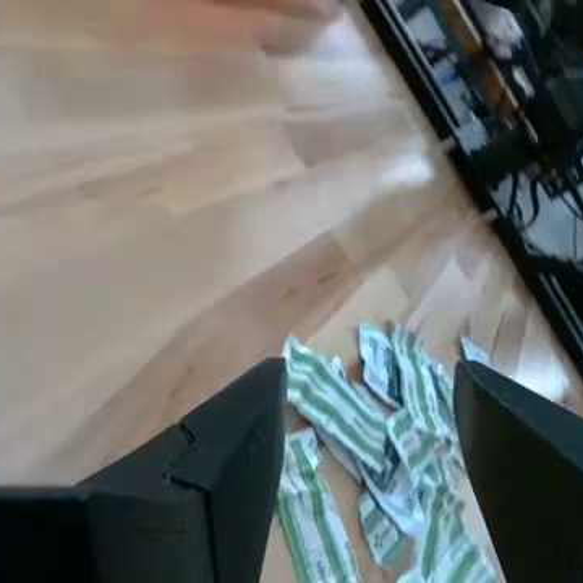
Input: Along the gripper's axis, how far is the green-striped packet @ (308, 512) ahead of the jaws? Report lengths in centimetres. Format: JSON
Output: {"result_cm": 8.7}
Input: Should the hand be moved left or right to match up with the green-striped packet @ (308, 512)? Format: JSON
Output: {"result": "left"}
